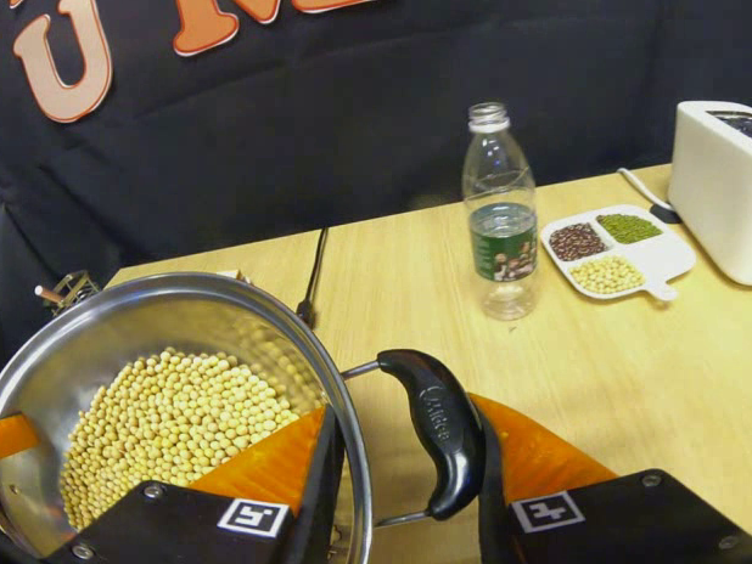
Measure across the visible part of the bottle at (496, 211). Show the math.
True size ≈ 5.7 cm
Endpoints: (466, 213), (534, 209)
Size in pixels = sqrt((534 - 466)^2 + (213 - 209)^2) = 68 px
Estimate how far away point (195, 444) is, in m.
0.17
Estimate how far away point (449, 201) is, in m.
0.70
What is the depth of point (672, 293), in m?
0.31
